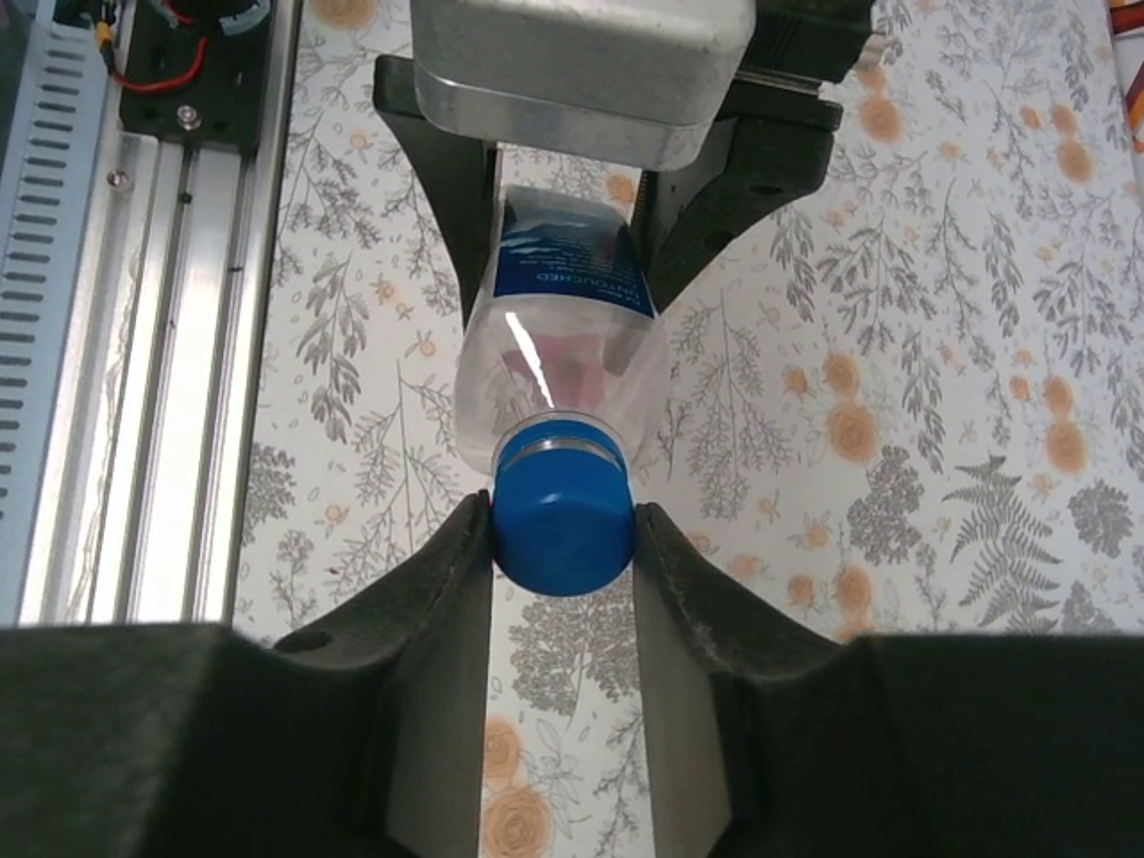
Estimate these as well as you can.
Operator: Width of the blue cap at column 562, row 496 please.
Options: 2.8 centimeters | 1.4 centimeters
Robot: 2.8 centimeters
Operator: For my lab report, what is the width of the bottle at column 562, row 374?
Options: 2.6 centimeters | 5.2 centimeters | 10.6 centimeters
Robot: 5.2 centimeters
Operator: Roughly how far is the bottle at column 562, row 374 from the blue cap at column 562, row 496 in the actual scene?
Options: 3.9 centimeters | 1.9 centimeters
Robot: 3.9 centimeters
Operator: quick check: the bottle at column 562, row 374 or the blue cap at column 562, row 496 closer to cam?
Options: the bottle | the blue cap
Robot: the blue cap
